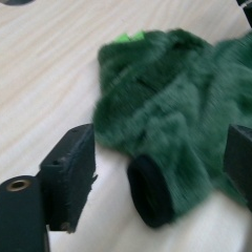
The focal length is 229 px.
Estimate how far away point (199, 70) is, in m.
0.192
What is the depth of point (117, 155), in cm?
18.4
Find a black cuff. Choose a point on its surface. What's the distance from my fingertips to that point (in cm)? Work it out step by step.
Where the fingertips would meet: at (160, 141), depth ≈ 11.4 cm
Black cuff: at (149, 191), depth ≈ 14.3 cm
Ahead = object depth − fingertip depth = 14.3 − 11.4 = 2.9 cm
Right of the fingertips ≈ -0.4 cm
Down from the fingertips ≈ 3.4 cm
Straight-line distance = √(ahead² + right² + down²) = √(2.9² + (-0.4)² + 3.4²) = 4.5 cm
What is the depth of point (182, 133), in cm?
15.3
